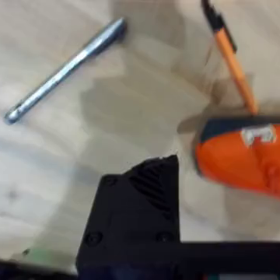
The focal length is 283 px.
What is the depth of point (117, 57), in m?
0.277
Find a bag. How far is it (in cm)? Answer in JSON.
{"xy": [276, 156], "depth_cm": 30.0}
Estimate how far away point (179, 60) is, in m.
0.297
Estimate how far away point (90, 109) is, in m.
0.290
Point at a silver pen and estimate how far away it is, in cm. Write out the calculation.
Pixel: (62, 71)
Opposite edges: (4, 119), (126, 22)
Size in the image = sqrt((126 - 4)**2 + (119 - 22)**2) = 156 px
Actual size ~ 14.4 cm
Depth = focal length * actual size / size in the image = 283 * 14.4 / 156 = 26.1 cm
